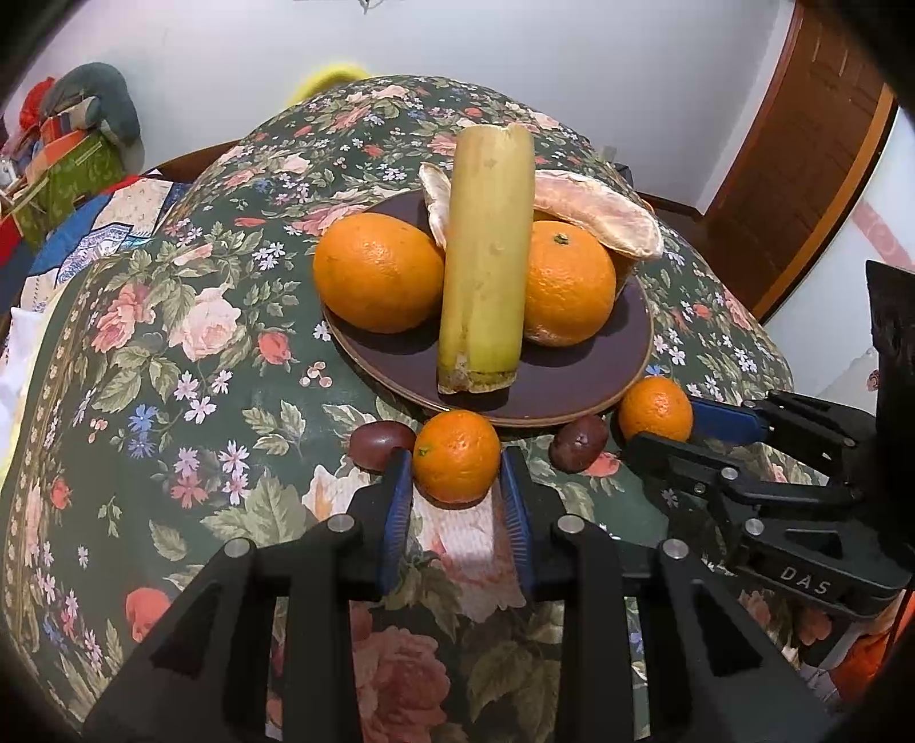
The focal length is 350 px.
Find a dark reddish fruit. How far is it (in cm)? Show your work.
Pixel: (373, 442)
Edge pixels: (353, 461), (405, 425)
Size in the image = √((405 − 353)² + (461 − 425)²) = 63 px
True size ≈ 2.4 cm
Distance from the camera = focal length × true size / size in the image = 350 × 2.4 / 63 = 13.3 cm
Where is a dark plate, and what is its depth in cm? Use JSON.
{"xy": [560, 385], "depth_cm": 16.8}
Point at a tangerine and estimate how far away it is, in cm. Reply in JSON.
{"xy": [379, 269], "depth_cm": 13.2}
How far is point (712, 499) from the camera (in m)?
0.096
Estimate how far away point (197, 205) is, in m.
0.299
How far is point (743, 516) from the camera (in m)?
0.078
